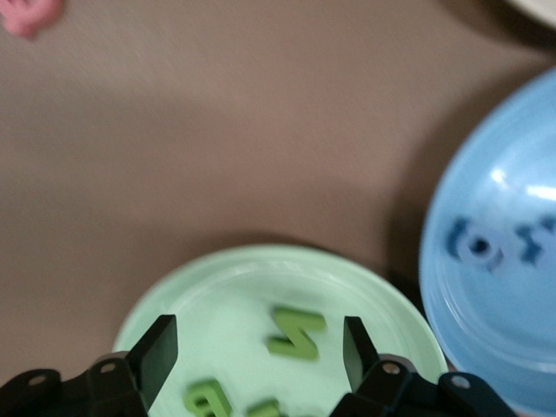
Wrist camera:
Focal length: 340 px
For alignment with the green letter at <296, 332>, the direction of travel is right.
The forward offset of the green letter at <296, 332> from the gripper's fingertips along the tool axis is 1.4 inches.
